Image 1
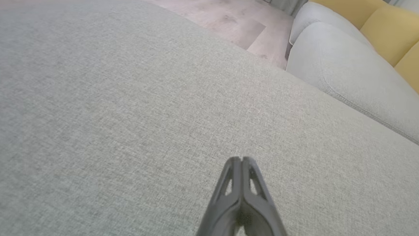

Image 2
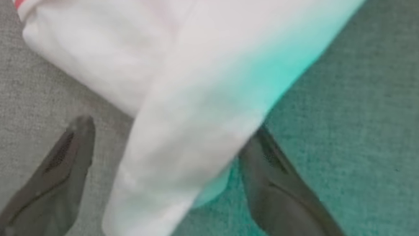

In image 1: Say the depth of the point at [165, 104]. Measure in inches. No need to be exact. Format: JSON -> {"answer_in": 8}
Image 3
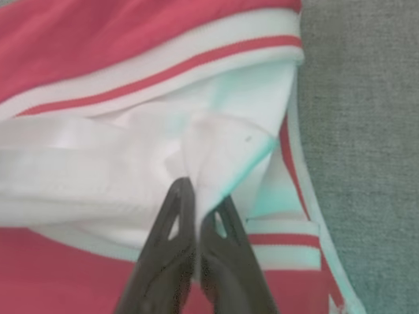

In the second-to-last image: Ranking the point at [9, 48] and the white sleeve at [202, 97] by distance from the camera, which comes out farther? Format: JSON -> {"answer": "point at [9, 48]"}
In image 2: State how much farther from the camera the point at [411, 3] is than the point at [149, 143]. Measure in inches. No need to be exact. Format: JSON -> {"answer_in": 1}
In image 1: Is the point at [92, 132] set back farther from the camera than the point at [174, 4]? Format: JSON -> {"answer": false}
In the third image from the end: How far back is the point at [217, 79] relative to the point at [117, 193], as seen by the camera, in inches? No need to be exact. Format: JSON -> {"answer_in": 5}
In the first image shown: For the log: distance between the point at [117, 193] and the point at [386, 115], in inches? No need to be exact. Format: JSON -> {"answer_in": 26}
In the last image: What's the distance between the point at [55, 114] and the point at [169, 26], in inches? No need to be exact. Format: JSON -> {"answer_in": 2}
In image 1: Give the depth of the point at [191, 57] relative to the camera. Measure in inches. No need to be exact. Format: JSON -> {"answer_in": 12}
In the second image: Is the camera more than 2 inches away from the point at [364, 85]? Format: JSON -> {"answer": true}
